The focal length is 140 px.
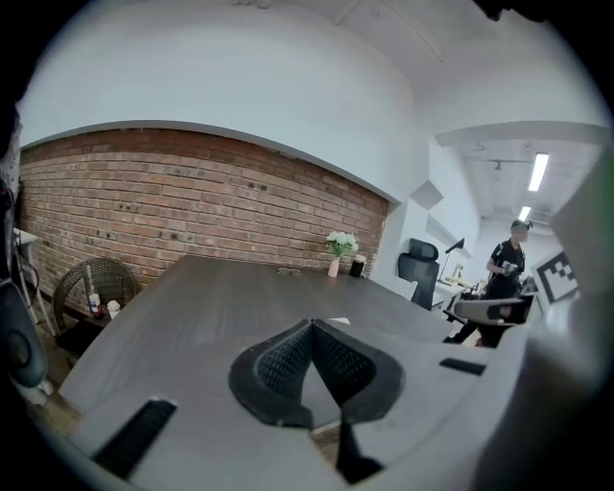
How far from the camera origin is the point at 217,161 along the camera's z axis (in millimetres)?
641

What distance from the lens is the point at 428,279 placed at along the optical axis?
1066 mm

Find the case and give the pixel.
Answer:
[339, 326]

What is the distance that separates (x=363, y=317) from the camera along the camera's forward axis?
48.3cm

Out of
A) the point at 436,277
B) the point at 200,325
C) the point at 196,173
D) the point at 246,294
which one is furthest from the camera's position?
the point at 436,277

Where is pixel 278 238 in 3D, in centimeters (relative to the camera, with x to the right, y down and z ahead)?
(-18.1, -4.4, 86.6)

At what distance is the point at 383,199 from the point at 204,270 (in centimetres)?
136.3

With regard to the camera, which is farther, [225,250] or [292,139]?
[225,250]

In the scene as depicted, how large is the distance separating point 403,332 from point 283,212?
2.704 ft

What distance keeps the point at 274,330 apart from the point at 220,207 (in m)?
0.68

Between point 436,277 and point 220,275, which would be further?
point 436,277

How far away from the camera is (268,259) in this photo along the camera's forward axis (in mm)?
863

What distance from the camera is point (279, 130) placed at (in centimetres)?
61.0

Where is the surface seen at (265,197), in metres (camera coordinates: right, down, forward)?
(-0.248, -0.278, 0.789)

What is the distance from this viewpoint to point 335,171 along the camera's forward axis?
844 mm

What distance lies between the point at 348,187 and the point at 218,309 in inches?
40.85

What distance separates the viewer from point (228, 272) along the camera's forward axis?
606 millimetres

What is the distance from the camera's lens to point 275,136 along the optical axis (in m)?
0.61
